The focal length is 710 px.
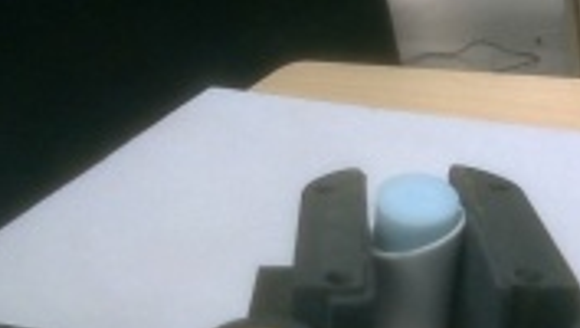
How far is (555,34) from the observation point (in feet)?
6.59

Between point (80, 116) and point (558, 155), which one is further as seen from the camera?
point (80, 116)

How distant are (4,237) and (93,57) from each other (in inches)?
31.69

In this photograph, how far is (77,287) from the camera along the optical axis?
438 millimetres

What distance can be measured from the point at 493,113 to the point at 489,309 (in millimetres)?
430

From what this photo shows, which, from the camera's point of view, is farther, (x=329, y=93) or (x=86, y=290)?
(x=329, y=93)

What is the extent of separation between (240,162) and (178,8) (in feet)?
3.12

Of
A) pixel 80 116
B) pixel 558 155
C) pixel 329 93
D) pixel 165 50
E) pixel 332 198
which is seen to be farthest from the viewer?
pixel 165 50

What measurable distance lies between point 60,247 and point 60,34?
0.83m

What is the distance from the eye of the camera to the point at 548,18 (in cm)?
212.5

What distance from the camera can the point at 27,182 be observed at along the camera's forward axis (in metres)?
1.21

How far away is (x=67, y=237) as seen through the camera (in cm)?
49.2

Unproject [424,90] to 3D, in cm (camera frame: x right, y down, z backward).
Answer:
(10.6, -5.8, -55.4)

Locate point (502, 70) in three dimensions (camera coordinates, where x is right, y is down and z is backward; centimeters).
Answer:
(59.0, -25.7, -193.2)

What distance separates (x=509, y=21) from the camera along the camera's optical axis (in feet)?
7.17

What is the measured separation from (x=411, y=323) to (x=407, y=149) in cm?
36.2

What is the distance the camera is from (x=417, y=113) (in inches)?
19.17

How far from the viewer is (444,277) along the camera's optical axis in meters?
0.09

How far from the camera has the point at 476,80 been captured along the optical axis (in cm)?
54.2

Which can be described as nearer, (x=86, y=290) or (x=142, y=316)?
(x=142, y=316)

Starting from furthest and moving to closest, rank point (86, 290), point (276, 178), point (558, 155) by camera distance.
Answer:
point (276, 178) → point (86, 290) → point (558, 155)

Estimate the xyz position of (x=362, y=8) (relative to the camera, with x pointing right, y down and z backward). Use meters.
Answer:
(0.147, -0.311, -1.428)

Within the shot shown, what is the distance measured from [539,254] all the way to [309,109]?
47.0 centimetres
